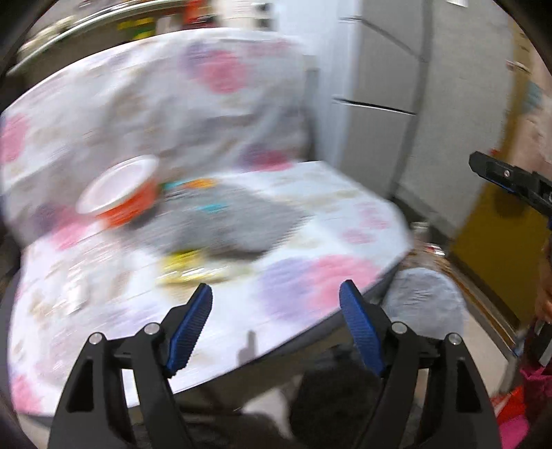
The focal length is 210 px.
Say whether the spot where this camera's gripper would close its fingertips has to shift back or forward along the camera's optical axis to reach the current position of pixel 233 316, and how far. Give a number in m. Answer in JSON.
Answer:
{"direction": "forward", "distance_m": 0.073}

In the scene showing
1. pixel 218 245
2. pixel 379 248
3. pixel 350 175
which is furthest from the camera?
pixel 350 175

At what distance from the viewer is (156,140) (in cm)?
33.7

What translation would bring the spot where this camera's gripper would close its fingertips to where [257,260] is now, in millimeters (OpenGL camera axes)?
(-23, 0, -132)

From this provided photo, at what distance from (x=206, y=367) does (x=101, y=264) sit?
0.22 meters

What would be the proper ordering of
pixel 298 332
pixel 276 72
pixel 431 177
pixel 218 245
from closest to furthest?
pixel 298 332, pixel 218 245, pixel 276 72, pixel 431 177

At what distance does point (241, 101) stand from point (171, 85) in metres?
0.15

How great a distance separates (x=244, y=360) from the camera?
0.17m

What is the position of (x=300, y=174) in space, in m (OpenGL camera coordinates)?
(0.054, 0.127, -0.449)

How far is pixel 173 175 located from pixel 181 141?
7.3 cm

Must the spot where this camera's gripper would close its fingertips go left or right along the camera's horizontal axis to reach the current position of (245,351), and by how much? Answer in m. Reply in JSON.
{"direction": "left", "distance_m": 0.029}

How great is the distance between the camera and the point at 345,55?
15.78 inches

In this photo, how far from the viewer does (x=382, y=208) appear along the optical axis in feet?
1.14

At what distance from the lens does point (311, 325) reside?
20.2cm

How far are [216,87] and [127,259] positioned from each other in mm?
361

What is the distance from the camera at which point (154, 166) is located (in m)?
0.30

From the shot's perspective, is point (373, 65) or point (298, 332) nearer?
point (298, 332)

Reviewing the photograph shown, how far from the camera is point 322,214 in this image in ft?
1.11

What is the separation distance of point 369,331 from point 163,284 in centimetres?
22.2

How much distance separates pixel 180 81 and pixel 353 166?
580 mm

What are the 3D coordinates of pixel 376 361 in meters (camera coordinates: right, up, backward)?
(0.038, -0.048, -0.062)

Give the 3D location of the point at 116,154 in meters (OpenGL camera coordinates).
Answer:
(-0.304, 0.149, -0.302)

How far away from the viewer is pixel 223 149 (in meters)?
0.43

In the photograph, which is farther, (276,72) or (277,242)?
(276,72)

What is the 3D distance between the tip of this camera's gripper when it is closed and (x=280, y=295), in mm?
101

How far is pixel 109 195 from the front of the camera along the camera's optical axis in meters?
0.31
